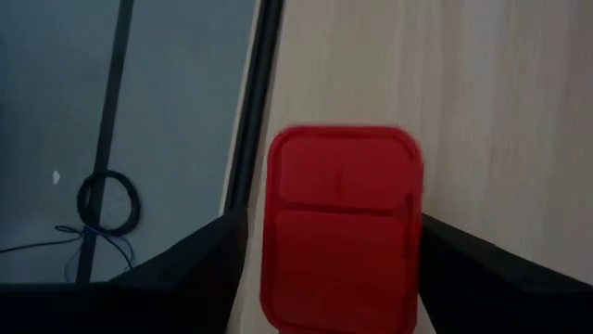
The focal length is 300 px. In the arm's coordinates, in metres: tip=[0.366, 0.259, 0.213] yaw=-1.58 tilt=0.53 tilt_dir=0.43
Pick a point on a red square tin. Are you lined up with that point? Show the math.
Red square tin: at (342, 230)
Going straight down, the gripper lands at: (326, 222)
Offset right in the picture ≈ 0.008 m
Offset up in the picture ≈ -0.002 m
Picture right, in the arm's axes = (cos(yaw), sin(yaw)) = (cos(-1.58), sin(-1.58)) = (-0.009, -1.000)
Picture up, in the arm's axes = (-sin(yaw), cos(yaw)) = (1.000, -0.009)
Move = offset right × picture right + offset up × picture up = 0.008 × (-0.009, -1.000) + (-0.002) × (1.000, -0.009) = (-0.002, -0.008) m
Goal = tip + move = (0.366, 0.259) + (-0.002, -0.008) = (0.364, 0.251) m
Distance to move = √((-0.002)² + (-0.008)²) = 0.008 m
Lined up (within 0.02 m)? 0.008 < 0.02, so yes
